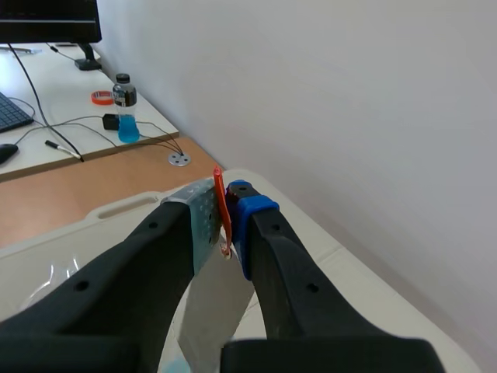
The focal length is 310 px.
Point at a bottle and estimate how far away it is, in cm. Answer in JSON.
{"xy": [123, 91], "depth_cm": 91.4}
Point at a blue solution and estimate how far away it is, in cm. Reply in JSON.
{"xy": [128, 134], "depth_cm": 102.6}
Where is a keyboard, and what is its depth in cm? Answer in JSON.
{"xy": [12, 116], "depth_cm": 100.5}
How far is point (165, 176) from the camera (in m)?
0.94
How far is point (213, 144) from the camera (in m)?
1.02
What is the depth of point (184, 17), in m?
0.92
